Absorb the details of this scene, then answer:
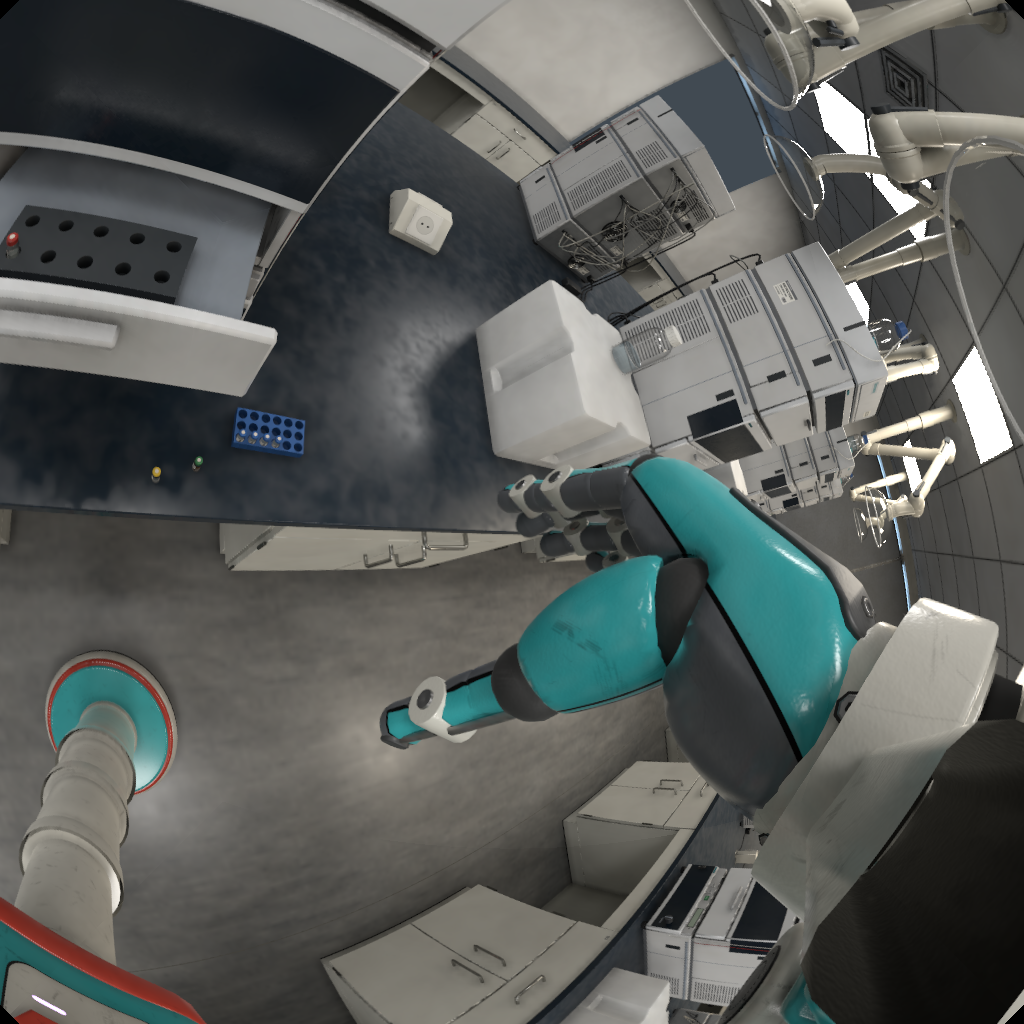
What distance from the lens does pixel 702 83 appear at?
7.023 feet

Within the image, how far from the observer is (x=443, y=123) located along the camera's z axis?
2340mm

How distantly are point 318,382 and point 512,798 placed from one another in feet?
6.312

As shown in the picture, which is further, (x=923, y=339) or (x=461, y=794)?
(x=923, y=339)

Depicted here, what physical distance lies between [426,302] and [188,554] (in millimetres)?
1005

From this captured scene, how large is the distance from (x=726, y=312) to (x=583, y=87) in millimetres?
3315

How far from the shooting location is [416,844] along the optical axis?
1294mm

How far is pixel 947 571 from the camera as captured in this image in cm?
255.5

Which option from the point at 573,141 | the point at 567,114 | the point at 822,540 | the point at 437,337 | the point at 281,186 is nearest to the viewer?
the point at 281,186

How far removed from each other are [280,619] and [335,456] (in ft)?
2.783

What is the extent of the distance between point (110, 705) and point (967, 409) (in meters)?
4.133

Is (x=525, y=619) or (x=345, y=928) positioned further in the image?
(x=525, y=619)

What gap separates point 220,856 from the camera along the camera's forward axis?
0.784 meters

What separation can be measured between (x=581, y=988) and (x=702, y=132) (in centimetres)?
571.0

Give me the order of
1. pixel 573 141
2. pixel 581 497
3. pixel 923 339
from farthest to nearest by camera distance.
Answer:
pixel 573 141
pixel 923 339
pixel 581 497

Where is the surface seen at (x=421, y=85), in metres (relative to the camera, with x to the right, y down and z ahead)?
(-0.698, -3.290, 2.078)

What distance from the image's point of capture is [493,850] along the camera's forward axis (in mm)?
1535

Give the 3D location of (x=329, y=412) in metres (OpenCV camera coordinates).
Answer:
(-0.309, -0.169, 0.668)

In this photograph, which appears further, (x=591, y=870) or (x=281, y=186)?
(x=591, y=870)

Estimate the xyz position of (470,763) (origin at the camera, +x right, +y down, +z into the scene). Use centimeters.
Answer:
(-17.7, 107.5, 161.1)

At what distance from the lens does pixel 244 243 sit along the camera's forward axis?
32.5cm

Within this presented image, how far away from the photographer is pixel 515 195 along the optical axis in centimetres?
152.5

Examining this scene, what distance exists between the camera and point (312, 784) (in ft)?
3.647
